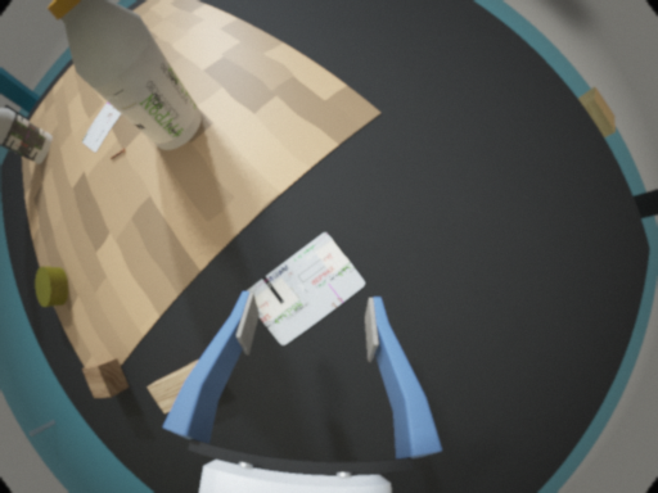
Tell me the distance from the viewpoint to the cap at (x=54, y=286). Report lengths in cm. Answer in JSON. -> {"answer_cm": 15.6}
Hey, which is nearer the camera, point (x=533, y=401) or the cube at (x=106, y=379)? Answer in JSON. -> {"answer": "cube at (x=106, y=379)"}
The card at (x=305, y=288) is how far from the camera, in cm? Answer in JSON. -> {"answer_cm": 19.7}
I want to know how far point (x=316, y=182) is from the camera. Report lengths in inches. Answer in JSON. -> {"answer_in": 8.2}
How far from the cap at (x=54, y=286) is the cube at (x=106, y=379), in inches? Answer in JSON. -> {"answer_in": 5.0}
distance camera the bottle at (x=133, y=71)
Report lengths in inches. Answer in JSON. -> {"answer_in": 3.9}
